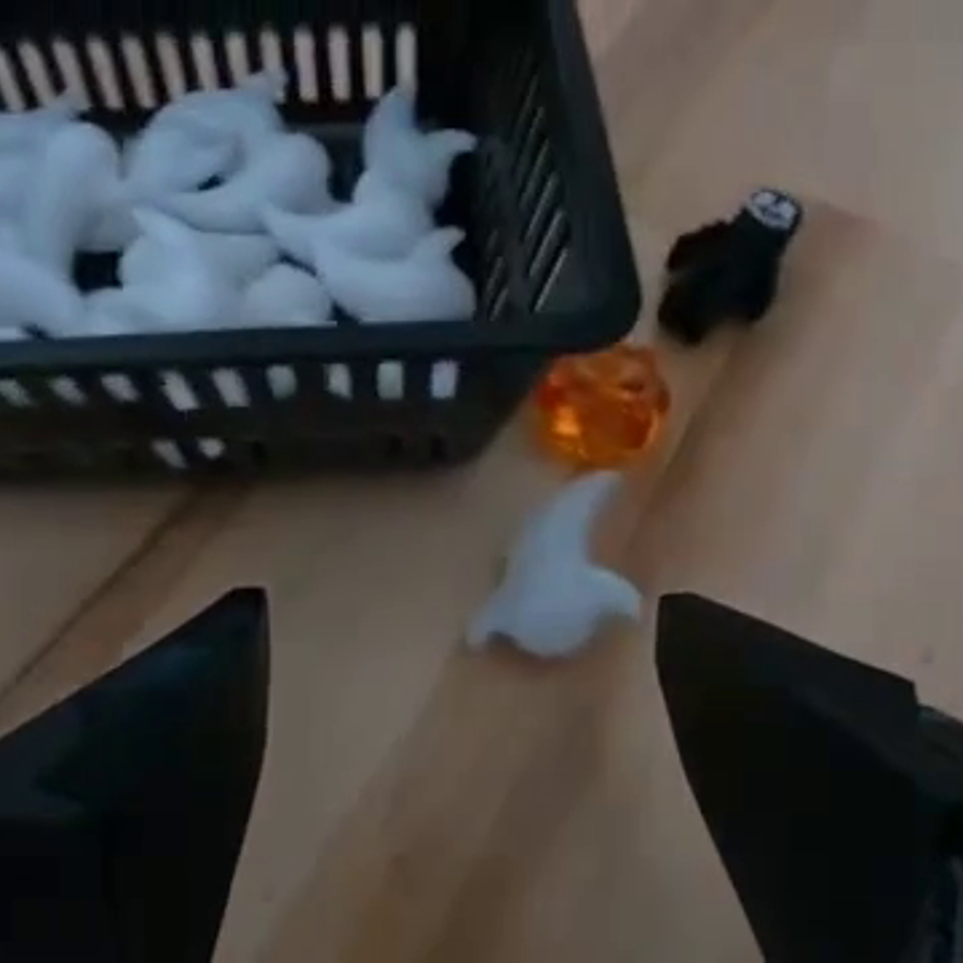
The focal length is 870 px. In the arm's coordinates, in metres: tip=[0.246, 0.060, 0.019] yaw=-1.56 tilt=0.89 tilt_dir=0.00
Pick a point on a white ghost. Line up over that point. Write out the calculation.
White ghost: at (560, 581)
Where the gripper would land: (472, 703)
Offset right in the image ≈ 0.014 m
Offset up in the image ≈ 0.017 m
Image right, in the arm's axes = (cos(yaw), sin(yaw)) = (cos(-1.56), sin(-1.56)) = (0.011, -1.000)
Image up, in the arm's axes = (-sin(yaw), cos(yaw)) = (1.000, 0.011)
Move = offset right × image right + offset up × image up = 0.014 × (0.011, -1.000) + 0.017 × (1.000, 0.011) = (0.017, -0.014) m
New position = tip + move = (0.246, 0.060) + (0.017, -0.014) = (0.263, 0.046) m
Length of the move = √(0.017² + (-0.014)²) = 0.022 m
Lined up to begin with (within 0.02 m)? 0.022 ≥ 0.02, so no
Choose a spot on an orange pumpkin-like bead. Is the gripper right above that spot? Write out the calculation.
Orange pumpkin-like bead: at (595, 410)
Where the gripper would land: (472, 703)
Offset right in the image ≈ 0.023 m
Offset up in the image ≈ 0.048 m
Image right, in the arm's axes = (cos(yaw), sin(yaw)) = (cos(-1.56), sin(-1.56)) = (0.011, -1.000)
Image up, in the arm's axes = (-sin(yaw), cos(yaw)) = (1.000, 0.011)
Move = offset right × image right + offset up × image up = 0.023 × (0.011, -1.000) + 0.048 × (1.000, 0.011) = (0.048, -0.022) m
New position = tip + move = (0.246, 0.060) + (0.048, -0.022) = (0.294, 0.038) m
Length of the move = √(0.048² + (-0.022)²) = 0.053 m
Lined up (within 0.02 m)? 0.053 ≥ 0.02, so no
